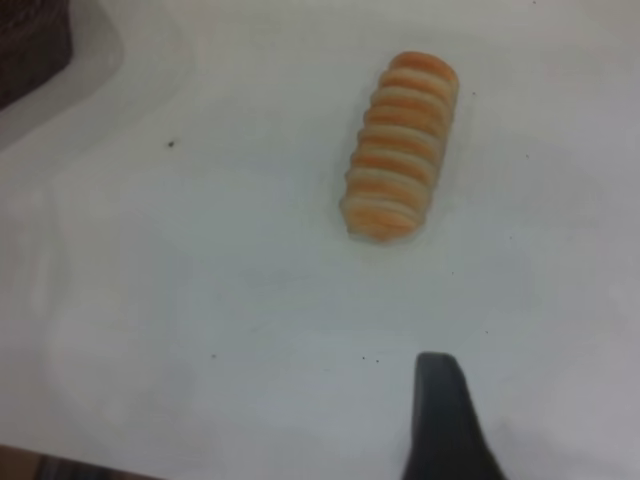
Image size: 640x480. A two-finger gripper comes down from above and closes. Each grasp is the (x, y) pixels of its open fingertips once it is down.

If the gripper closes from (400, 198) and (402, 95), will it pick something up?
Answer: No

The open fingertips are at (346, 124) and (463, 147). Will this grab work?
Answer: Yes

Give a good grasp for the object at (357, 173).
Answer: [[343, 139], [457, 164]]

